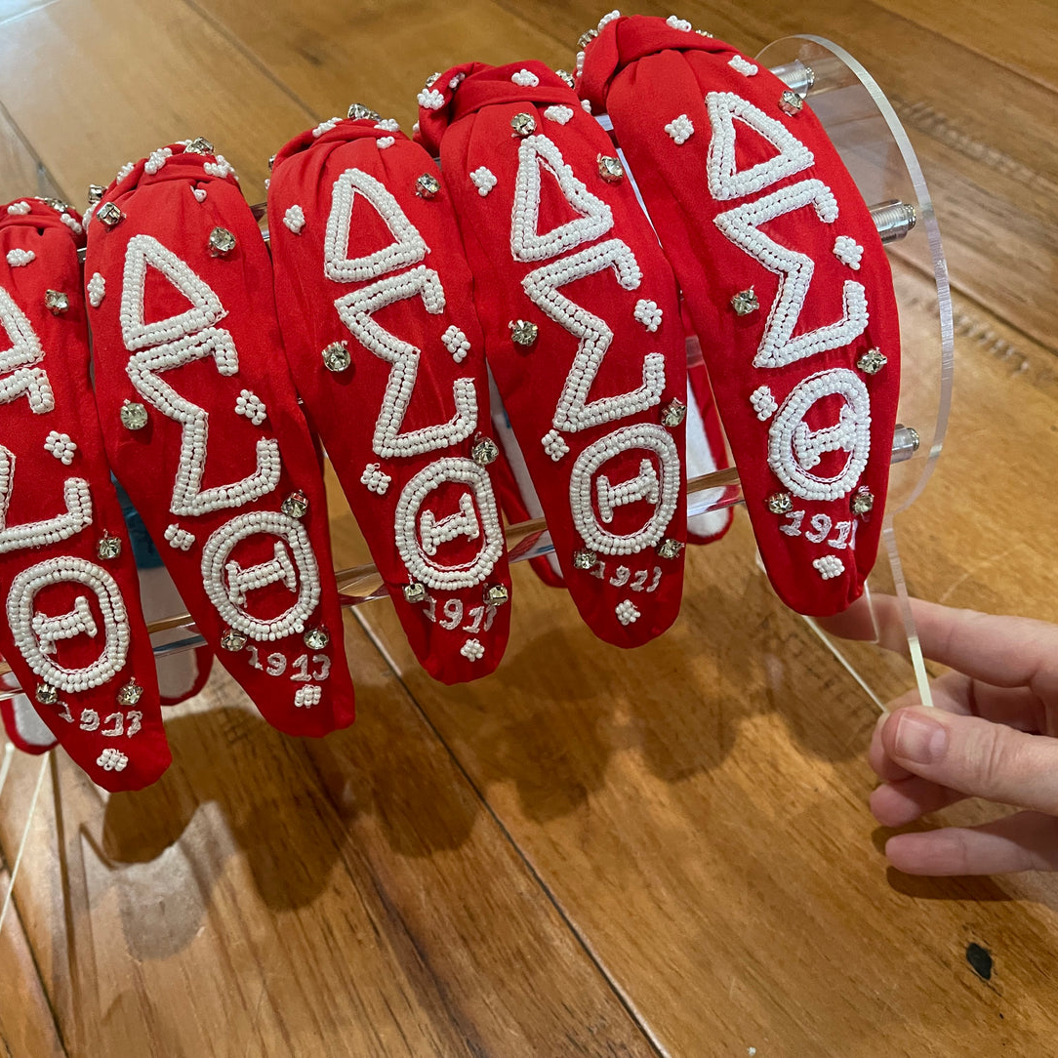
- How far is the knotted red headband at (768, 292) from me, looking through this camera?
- 27.8 centimeters
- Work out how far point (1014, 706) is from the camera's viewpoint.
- 38.8 centimeters
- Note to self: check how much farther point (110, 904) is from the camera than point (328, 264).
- 12.2 centimeters
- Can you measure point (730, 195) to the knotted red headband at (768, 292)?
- 2.5 centimeters
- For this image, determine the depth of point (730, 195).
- 27.8 centimeters
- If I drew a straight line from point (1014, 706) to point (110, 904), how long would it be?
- 31.3 centimeters
